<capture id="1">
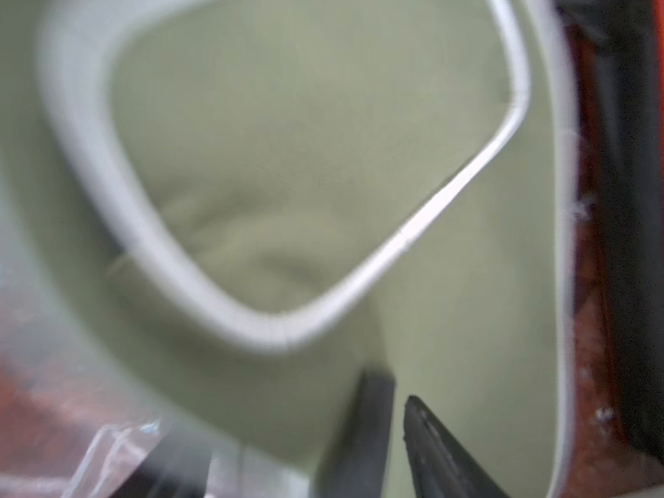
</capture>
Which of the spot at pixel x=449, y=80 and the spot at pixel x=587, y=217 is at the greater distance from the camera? The spot at pixel x=587, y=217.
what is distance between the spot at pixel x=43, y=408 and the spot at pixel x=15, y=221 65 millimeters.
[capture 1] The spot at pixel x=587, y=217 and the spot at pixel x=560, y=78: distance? 69 millimeters.
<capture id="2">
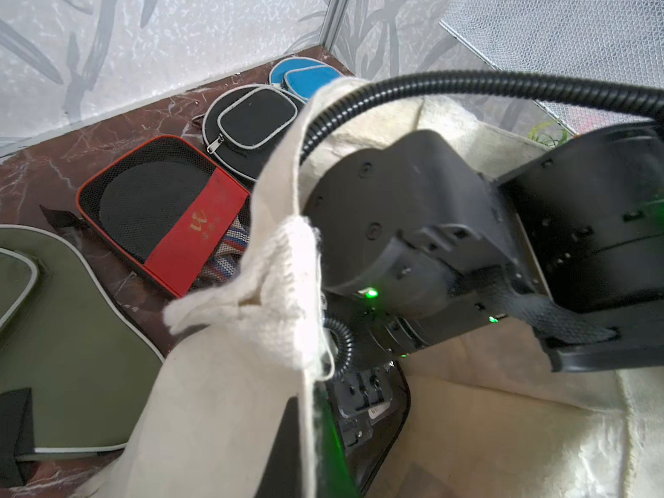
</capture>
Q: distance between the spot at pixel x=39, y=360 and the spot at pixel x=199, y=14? 512 millimeters.
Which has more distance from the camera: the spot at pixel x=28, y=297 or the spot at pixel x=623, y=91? The spot at pixel x=28, y=297.
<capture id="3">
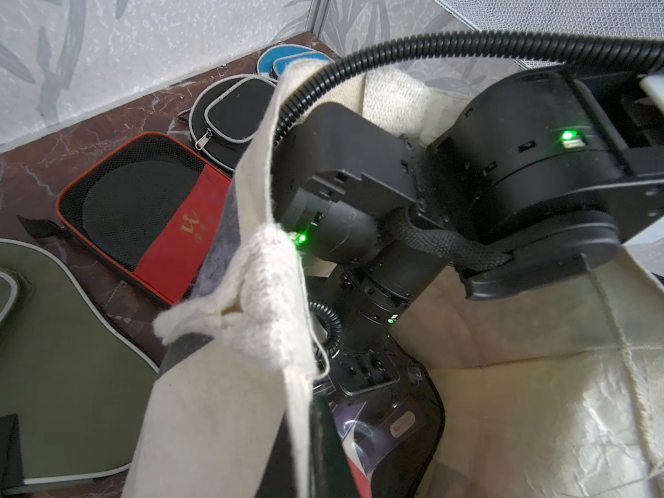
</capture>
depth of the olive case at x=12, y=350 237 millimeters.
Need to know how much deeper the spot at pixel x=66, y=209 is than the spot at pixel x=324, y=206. 162 millimeters.
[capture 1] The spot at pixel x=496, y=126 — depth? 140 millimeters.
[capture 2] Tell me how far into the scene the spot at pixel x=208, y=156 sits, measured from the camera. 438 millimeters.
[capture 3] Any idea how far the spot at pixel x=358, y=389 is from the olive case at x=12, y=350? 313 millimeters.
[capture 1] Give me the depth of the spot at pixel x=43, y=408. 97 millimeters.
